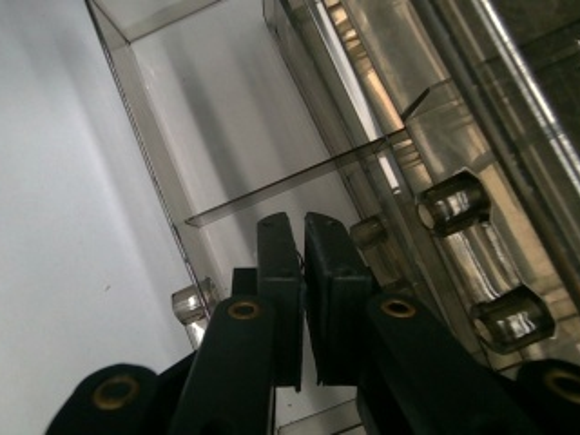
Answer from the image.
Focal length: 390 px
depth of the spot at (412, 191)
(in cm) 10.9 cm
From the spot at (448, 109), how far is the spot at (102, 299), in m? 0.148 m
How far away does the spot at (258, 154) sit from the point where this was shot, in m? 0.169 m
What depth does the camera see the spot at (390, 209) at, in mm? 130 mm
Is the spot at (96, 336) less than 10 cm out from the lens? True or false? False
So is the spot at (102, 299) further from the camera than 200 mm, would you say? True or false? False
